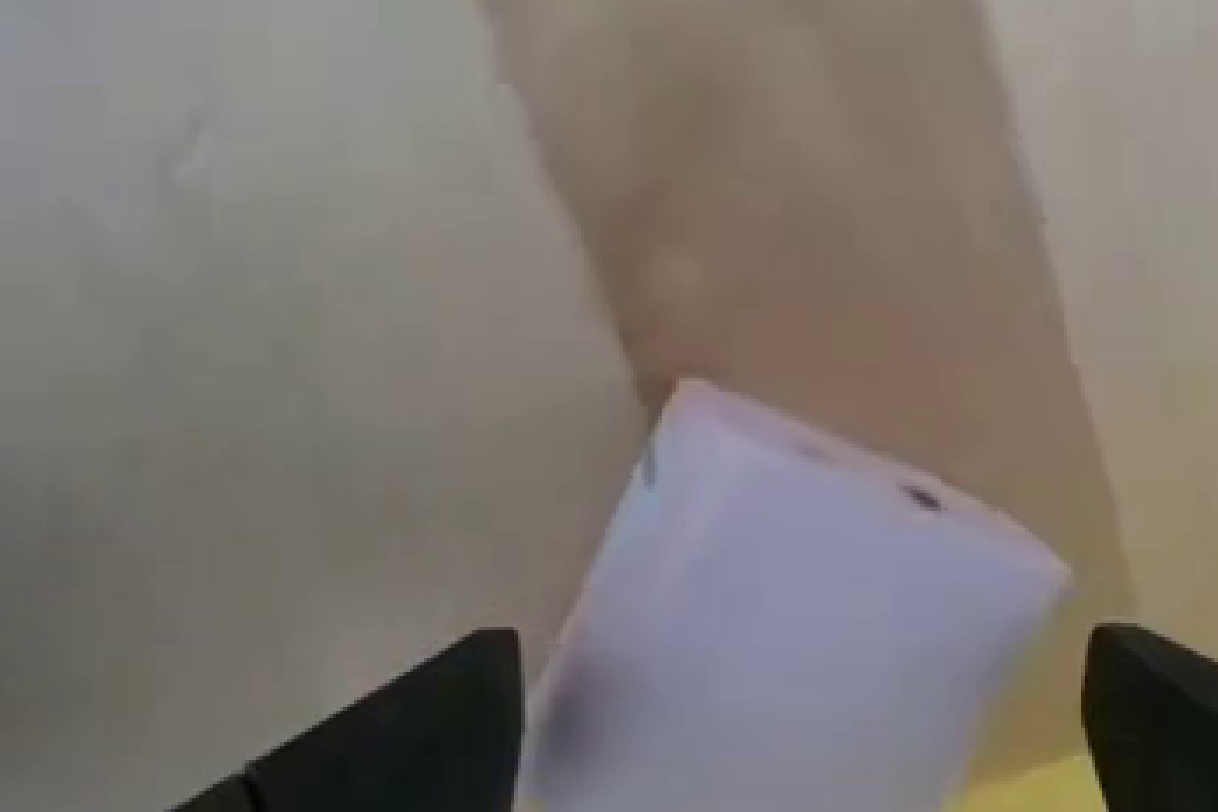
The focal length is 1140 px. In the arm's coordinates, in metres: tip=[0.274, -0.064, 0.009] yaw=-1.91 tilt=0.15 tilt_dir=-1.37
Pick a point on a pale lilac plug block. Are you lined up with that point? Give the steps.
Pale lilac plug block: at (789, 663)
Spot straight below the gripper: (828, 682)
Offset right in the image: about -0.005 m
Offset up in the image: about 0.005 m
Image right, in the arm's axes = (cos(yaw), sin(yaw)) = (cos(-1.91), sin(-1.91)) = (-0.333, -0.943)
Image up, in the arm's axes = (-sin(yaw), cos(yaw)) = (0.943, -0.333)
Move = offset right * image right + offset up * image up = -0.005 * (-0.333, -0.943) + 0.005 * (0.943, -0.333) = (0.006, 0.003) m
Target = tip + move = (0.274, -0.064) + (0.006, 0.003) = (0.280, -0.061) m
Distance to move = sqrt(0.006^2 + 0.003^2) = 0.007 m
Lined up (within 0.02 m)? 0.007 < 0.02, so yes
